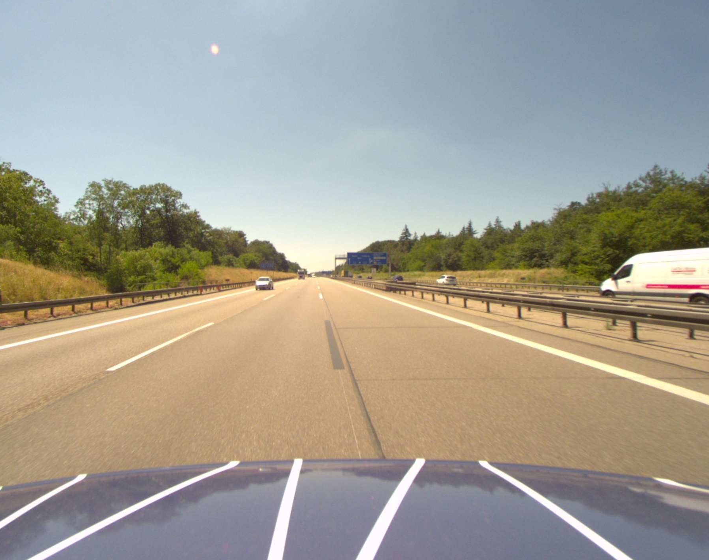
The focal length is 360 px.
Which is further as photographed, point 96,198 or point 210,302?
point 96,198

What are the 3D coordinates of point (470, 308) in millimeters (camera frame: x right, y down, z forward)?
(5226, 1360, 18166)

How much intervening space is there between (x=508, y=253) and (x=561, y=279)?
2742 cm

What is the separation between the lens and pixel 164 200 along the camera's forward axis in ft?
217

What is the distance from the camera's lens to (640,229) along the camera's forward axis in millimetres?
53134

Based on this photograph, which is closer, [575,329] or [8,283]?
[575,329]

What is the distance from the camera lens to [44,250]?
87.1 feet

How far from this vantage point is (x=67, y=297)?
16239 millimetres

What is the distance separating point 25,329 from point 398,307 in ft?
51.1

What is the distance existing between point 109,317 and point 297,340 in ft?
35.1

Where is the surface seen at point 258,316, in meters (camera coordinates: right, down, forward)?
(-4.03, 1.49, 14.14)

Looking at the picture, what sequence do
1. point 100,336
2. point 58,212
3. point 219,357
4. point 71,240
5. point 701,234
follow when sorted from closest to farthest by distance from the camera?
point 219,357, point 100,336, point 58,212, point 71,240, point 701,234

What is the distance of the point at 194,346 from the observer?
805cm

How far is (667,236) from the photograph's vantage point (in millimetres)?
43433

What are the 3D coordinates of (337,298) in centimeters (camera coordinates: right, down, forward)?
(-149, 133, 2542)

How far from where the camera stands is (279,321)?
12667mm

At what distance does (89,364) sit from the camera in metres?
6.30

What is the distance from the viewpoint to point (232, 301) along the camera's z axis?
2224 centimetres

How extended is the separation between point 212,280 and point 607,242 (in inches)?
1789

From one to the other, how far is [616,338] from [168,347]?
10.9 metres

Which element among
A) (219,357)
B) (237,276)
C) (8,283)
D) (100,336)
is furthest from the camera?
(237,276)

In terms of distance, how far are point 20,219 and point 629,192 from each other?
79.0m

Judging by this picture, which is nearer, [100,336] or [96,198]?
[100,336]
